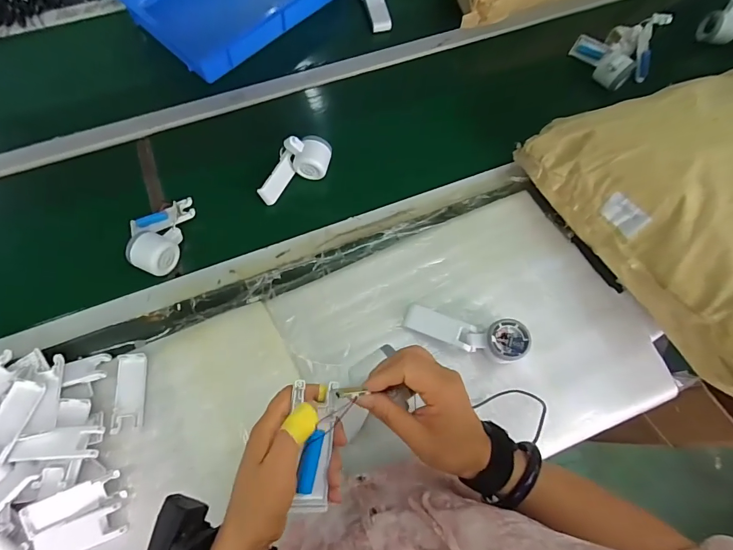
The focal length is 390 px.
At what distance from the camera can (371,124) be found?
78.0 cm

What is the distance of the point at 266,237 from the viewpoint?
65.4 cm

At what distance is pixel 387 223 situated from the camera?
66.3 cm

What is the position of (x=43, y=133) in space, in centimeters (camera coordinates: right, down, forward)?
(-61.5, -26.9, 71.6)

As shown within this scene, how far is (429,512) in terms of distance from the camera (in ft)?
0.982

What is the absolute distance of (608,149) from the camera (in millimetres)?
557

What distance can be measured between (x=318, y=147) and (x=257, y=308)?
0.290 m

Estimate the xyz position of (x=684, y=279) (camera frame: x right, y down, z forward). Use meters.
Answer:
(0.397, 0.006, 0.504)

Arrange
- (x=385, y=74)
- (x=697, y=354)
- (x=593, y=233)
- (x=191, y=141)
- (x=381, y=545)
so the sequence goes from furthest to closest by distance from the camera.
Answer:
(x=385, y=74)
(x=191, y=141)
(x=593, y=233)
(x=697, y=354)
(x=381, y=545)

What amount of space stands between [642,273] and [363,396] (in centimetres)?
44.5

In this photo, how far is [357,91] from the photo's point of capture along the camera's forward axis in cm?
78.3

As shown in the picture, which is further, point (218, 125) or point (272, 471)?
point (218, 125)

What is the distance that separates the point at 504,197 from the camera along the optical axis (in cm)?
68.8

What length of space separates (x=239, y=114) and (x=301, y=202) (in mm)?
211

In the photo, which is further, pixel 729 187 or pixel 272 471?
pixel 729 187

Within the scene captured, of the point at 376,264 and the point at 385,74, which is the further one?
the point at 385,74

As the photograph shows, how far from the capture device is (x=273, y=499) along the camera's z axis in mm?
274

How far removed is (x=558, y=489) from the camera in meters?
0.363

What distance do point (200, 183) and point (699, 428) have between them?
1.101 m

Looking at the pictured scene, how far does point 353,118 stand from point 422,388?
0.621 m

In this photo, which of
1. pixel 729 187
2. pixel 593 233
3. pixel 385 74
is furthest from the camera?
pixel 385 74

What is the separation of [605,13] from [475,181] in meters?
0.604

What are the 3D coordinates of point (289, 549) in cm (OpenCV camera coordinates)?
(-7.7, 27.3, 38.6)
